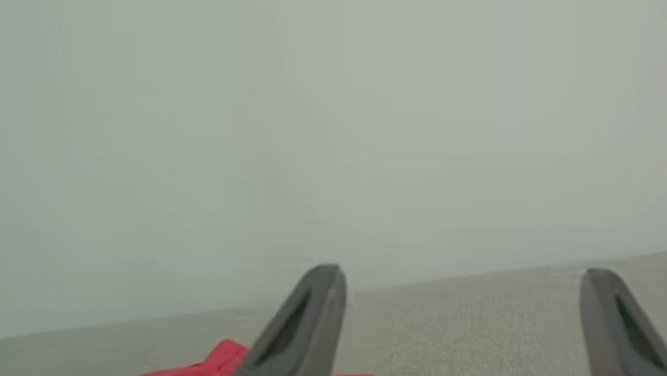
Q: How far into the scene is the spot at pixel (106, 343), counting from the camera?
A: Approx. 53.3 cm
Q: How far into the scene is the spot at pixel (215, 336), counting from the camera?
A: Approx. 48.5 cm
Q: How far into the scene is the spot at pixel (434, 145), counting from the camera?
A: Approx. 64.8 cm
